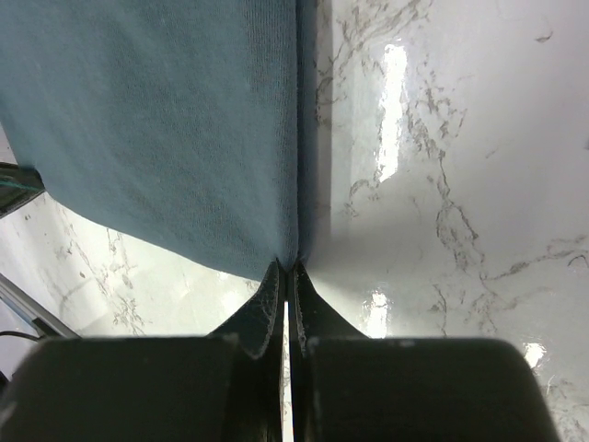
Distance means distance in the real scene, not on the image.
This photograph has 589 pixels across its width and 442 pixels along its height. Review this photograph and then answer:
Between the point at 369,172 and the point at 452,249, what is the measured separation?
3.5 centimetres

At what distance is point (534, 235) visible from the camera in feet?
0.312

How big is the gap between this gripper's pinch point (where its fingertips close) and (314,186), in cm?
3.9

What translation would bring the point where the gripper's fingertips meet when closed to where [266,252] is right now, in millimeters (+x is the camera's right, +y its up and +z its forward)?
(-9, 8, 3)

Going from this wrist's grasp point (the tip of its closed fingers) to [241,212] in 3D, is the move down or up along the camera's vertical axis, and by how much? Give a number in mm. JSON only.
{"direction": "up", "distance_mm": 25}

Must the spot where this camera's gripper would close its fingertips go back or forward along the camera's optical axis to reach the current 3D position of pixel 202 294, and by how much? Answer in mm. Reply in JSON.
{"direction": "forward", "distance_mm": 67}

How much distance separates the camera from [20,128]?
24.7 cm

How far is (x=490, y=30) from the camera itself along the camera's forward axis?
0.268 ft

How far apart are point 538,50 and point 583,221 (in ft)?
0.139

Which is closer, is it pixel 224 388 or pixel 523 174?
pixel 224 388

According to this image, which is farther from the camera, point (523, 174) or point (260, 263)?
point (260, 263)

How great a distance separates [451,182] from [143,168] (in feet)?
0.468

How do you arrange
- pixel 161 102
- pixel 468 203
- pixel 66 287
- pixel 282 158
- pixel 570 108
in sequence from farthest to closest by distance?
pixel 66 287 > pixel 161 102 > pixel 282 158 > pixel 468 203 > pixel 570 108

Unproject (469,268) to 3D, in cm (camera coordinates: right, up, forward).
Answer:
(5.4, -1.4, 11.0)

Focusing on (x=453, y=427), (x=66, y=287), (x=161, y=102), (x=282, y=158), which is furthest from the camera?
(x=66, y=287)

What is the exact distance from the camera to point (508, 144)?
9.0 cm

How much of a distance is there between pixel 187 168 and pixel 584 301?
14.7cm

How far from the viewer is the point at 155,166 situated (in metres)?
0.172

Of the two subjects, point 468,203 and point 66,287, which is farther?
point 66,287

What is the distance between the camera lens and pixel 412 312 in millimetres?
130

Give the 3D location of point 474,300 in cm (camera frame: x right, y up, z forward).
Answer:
(5.8, -2.5, 11.4)

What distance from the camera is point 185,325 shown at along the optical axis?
9.87 inches

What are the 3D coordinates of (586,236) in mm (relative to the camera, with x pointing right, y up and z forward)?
(73, -4, 88)

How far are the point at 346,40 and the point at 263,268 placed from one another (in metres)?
0.096

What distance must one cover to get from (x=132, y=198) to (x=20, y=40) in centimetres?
10.7

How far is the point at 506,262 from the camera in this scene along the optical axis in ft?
0.337

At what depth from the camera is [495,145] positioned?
9.1 centimetres
